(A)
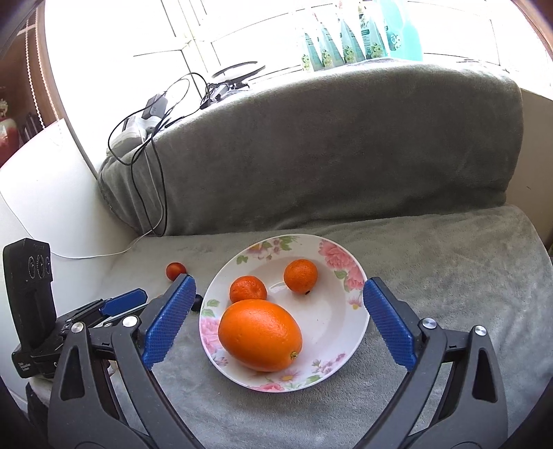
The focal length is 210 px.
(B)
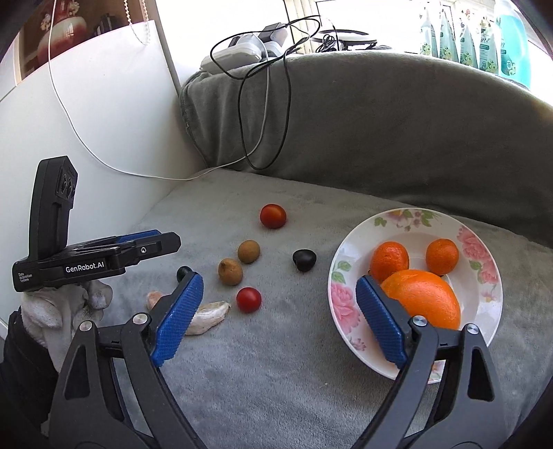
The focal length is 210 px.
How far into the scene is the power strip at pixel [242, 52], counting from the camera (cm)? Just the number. 27.4
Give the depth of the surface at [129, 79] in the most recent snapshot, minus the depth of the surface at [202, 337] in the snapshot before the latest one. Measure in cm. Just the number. 7.6
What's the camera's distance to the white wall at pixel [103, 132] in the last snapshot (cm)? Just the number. 26.0
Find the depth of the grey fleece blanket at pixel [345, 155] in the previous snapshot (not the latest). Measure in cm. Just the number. 24.5
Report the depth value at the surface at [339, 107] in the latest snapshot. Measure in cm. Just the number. 24.0
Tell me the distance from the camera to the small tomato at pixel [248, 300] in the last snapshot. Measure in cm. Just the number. 18.8
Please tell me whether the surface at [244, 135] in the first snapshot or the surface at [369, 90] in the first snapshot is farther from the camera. surface at [244, 135] in the first snapshot
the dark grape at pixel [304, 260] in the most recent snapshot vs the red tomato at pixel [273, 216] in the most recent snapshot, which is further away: red tomato
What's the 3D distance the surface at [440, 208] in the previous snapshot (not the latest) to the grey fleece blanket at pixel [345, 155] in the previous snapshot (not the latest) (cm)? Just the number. 16.3
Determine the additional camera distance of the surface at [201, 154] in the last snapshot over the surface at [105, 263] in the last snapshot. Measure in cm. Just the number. 35.0
